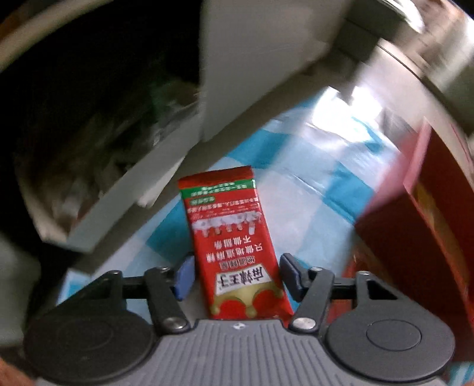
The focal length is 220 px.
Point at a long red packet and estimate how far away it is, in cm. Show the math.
Location: (234, 254)
Endpoints: (196, 260), (270, 239)
Span in the image = √((270 − 196)² + (260 − 239)²) = 77 px
Physical span ≈ 4.9 cm
Depth = focal length × physical span ÷ span in the image = 220 × 4.9 ÷ 77 = 14.0 cm
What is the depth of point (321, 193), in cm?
19.1
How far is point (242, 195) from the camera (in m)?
0.149
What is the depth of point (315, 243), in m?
0.173
